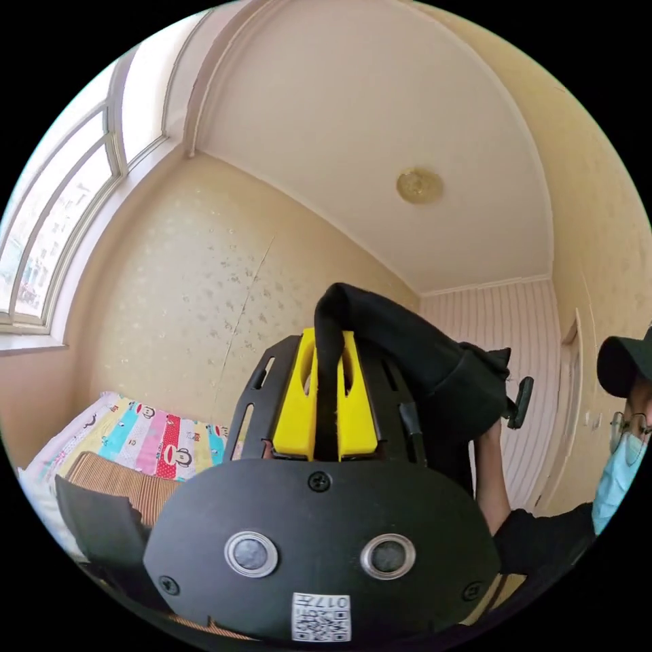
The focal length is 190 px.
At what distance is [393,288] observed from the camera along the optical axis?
2.856 m

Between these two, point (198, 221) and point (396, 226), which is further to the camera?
point (396, 226)

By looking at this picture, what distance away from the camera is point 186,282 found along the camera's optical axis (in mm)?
1343

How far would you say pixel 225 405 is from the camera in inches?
58.66

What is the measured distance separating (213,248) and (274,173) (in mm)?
1086

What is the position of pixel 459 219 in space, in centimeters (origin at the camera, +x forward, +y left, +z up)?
(150.8, -134.5, 118.3)

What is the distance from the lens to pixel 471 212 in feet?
4.472

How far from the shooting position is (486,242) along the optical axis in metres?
1.586

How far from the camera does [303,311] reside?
1.999 metres

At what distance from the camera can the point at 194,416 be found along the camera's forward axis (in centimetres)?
131.9

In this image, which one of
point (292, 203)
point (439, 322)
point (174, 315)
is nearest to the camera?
point (174, 315)

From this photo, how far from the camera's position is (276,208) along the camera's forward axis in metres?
1.830

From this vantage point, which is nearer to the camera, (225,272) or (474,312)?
(225,272)

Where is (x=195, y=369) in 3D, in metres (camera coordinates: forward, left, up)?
(1.370, 1.121, -0.298)

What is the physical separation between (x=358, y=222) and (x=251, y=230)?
1.241m

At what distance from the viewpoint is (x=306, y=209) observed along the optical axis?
2.045 metres

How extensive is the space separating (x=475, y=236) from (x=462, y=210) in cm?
38.7

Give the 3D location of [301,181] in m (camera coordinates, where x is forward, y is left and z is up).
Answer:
(1.696, 0.309, 1.650)

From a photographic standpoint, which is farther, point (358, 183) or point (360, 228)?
point (360, 228)

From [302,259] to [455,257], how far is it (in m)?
1.916

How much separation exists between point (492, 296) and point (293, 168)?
310.1cm

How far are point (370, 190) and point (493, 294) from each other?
2274 millimetres

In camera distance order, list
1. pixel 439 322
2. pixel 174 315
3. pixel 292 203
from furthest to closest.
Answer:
pixel 439 322, pixel 292 203, pixel 174 315
